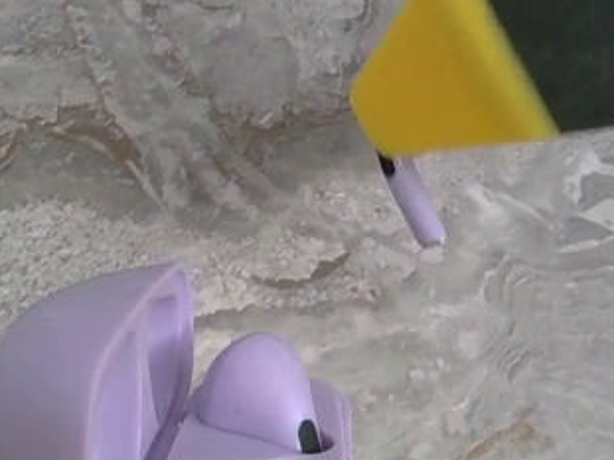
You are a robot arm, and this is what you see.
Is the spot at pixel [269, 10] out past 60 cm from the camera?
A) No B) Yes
A
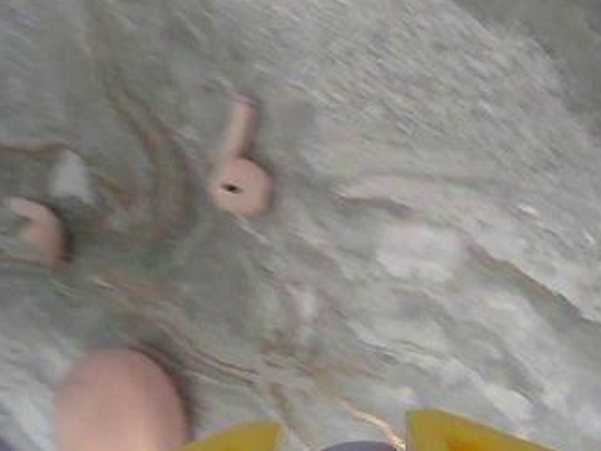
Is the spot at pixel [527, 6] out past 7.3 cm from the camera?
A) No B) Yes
B
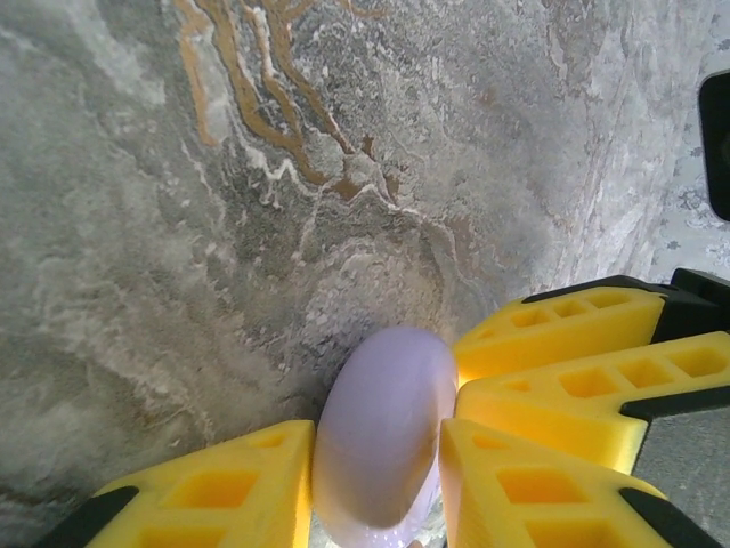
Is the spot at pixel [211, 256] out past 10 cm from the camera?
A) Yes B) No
B
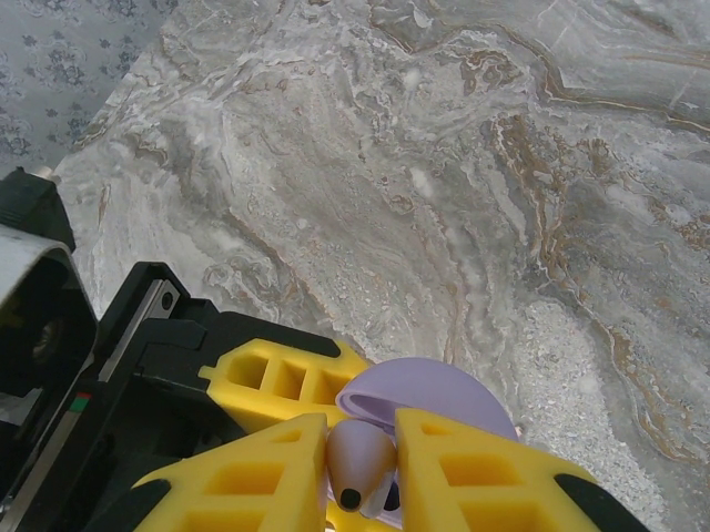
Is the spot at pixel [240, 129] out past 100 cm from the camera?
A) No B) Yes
A
